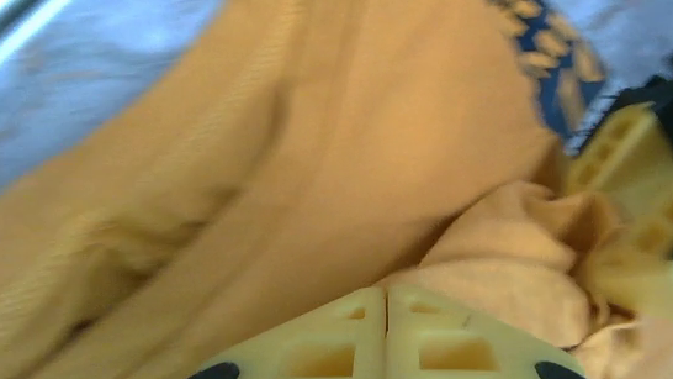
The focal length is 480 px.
To be in line with the t-shirt at 355,114, the fingertips should slide 9 mm to the left.
The side-to-side move that centers the gripper on the lettering at 539,53 is 75 mm to the right.
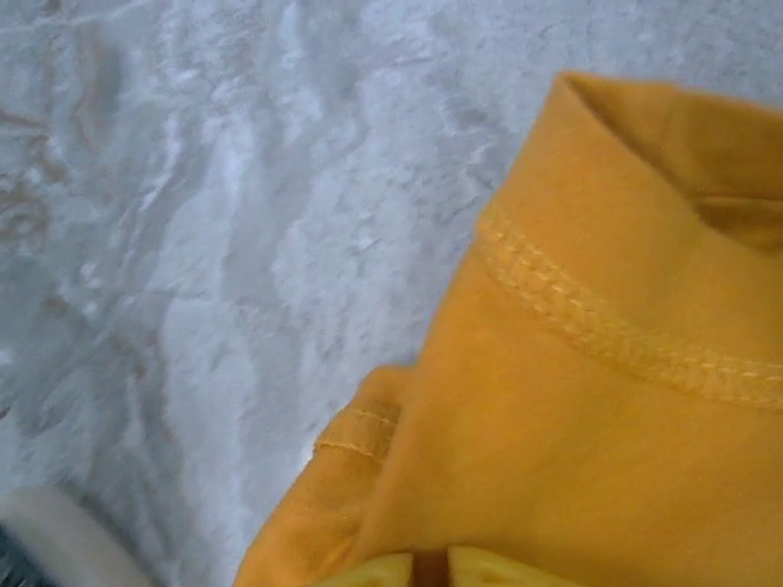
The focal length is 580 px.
To be in line with the fabric at 603,477, the fingertips should slide 27 mm to the right.
The side-to-side move that centers the gripper on the stitched hem at 648,350 is 34 mm to the right.
